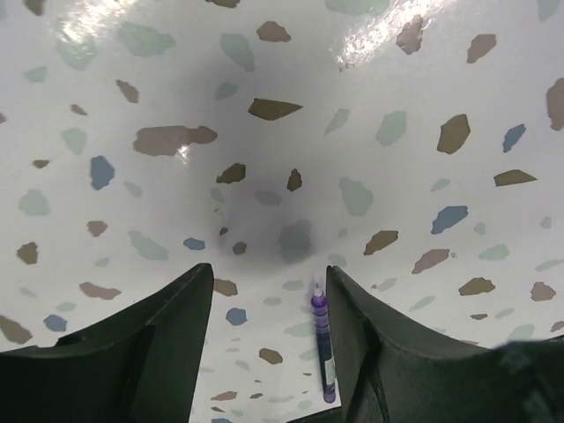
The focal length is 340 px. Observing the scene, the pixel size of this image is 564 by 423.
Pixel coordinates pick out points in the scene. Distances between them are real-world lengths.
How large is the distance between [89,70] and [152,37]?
25 millimetres

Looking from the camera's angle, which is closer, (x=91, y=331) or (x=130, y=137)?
(x=91, y=331)

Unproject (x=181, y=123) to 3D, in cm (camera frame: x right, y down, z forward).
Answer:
(-3.9, -3.3, 12.4)

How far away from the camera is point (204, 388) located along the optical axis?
240 mm

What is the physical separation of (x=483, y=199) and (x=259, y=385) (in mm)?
188

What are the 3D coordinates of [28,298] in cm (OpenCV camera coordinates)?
(-13.4, 4.4, 17.6)

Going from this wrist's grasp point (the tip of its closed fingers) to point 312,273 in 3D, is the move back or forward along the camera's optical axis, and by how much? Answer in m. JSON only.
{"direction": "forward", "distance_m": 0.026}

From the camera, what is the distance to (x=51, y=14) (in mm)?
102

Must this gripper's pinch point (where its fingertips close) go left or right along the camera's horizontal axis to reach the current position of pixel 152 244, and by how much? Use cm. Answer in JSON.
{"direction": "left", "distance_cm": 5.4}

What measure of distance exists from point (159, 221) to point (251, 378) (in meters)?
0.14

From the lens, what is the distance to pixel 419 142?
0.13m

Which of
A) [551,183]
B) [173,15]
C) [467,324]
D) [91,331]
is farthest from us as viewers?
[467,324]

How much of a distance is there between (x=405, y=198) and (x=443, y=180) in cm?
1.7

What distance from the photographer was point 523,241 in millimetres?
167

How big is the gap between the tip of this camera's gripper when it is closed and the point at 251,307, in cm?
5.0

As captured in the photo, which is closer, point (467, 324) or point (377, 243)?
point (377, 243)

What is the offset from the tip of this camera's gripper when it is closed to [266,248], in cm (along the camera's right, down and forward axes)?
(-0.2, -0.8, 1.5)

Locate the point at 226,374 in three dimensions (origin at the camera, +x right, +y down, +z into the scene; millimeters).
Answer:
(-42, 108, 230)

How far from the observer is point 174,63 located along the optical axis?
112 mm

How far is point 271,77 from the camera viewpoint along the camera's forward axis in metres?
0.12

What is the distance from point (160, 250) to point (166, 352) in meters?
0.08

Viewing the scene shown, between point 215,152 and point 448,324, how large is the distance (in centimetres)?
17.2

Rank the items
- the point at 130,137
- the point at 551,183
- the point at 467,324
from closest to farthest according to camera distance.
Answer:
the point at 130,137 → the point at 551,183 → the point at 467,324

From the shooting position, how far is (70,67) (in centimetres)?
11.1

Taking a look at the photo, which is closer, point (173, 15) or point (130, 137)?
point (173, 15)

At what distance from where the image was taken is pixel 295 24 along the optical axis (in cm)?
10.6

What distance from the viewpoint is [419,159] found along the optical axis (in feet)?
0.45
